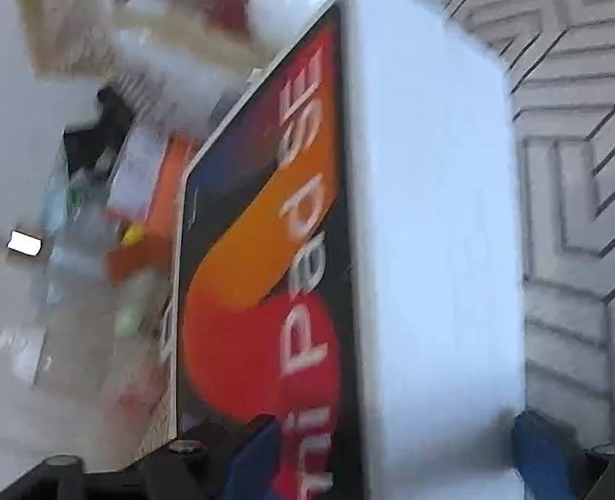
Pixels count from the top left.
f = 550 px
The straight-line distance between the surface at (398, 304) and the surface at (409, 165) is 0.04m.
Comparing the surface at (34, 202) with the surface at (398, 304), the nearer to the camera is the surface at (398, 304).
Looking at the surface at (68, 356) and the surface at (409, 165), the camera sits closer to the surface at (409, 165).
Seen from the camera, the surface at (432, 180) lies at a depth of 0.15m.
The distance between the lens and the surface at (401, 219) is 0.14m.
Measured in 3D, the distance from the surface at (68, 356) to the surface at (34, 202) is 0.40m.
